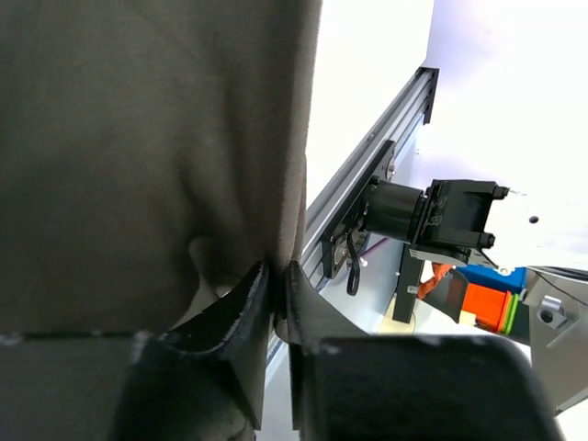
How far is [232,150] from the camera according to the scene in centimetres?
15.8

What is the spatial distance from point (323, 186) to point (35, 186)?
0.227m

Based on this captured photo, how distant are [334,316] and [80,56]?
4.34 inches

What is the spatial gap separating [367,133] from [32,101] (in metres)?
0.323

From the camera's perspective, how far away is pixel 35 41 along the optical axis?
0.100 meters

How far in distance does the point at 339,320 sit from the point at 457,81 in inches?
24.30

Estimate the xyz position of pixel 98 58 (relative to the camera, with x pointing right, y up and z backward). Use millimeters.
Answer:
(-63, 54, -117)

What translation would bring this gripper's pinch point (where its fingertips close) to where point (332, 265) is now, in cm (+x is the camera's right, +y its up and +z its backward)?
(4.6, -2.5, -22.5)

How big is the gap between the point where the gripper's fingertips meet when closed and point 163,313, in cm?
7.0

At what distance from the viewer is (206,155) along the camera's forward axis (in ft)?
0.522

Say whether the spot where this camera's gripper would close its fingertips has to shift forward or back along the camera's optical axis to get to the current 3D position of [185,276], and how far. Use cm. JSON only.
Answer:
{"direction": "forward", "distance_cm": 3.1}

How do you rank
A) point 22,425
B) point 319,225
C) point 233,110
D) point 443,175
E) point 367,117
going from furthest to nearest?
point 443,175
point 367,117
point 319,225
point 233,110
point 22,425

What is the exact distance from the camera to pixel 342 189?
357 mm

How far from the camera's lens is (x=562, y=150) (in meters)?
0.558

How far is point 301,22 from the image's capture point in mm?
135

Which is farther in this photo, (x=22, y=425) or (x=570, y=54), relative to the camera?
(x=570, y=54)

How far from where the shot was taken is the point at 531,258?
302 millimetres

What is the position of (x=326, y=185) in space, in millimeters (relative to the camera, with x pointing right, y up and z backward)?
(30, 35, -320)

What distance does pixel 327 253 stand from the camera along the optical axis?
36.1 cm

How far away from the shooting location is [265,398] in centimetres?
32.5

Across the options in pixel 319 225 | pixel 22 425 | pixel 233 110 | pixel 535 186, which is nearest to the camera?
pixel 22 425

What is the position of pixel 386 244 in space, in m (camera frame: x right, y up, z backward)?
(0.170, -0.036, -0.651)

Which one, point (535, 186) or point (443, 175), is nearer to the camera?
point (535, 186)

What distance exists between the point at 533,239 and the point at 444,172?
0.410 m

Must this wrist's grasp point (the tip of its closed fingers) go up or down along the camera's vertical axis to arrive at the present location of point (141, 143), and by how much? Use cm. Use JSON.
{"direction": "up", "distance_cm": 4.9}

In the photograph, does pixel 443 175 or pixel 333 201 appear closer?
pixel 333 201

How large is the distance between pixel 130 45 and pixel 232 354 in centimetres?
11.2
